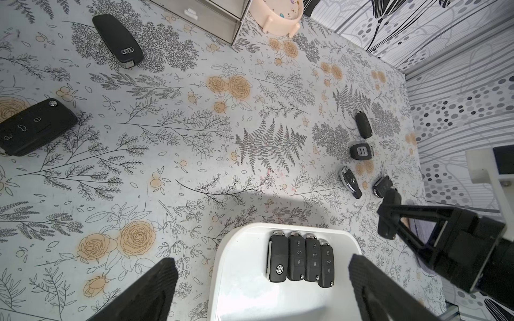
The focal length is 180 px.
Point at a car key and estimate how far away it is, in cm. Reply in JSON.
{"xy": [325, 282], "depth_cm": 31.6}
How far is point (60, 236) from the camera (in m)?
0.195
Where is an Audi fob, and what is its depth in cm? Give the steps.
Position in the image: (118, 39)
Opposite edges: (106, 46), (128, 31)
Apparent span = √((128 − 106)² + (46 − 31)²) = 27 px
Physical span ≈ 3.4 cm
Depth = focal length × physical span / apparent span = 180 × 3.4 / 27 = 22.7 cm
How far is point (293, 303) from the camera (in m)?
0.300
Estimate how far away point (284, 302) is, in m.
0.293
